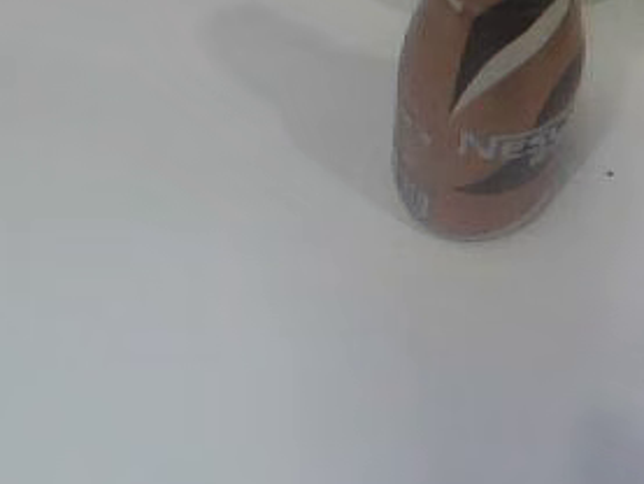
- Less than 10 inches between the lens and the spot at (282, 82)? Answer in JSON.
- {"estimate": false}
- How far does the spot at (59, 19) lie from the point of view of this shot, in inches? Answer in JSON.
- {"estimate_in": 19}
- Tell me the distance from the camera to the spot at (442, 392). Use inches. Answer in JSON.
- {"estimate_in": 15}
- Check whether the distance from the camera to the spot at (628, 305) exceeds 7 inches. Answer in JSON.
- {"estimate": true}
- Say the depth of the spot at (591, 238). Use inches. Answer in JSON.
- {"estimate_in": 17}
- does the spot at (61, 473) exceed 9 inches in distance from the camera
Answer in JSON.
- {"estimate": true}
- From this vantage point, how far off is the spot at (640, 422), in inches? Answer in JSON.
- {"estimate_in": 15}
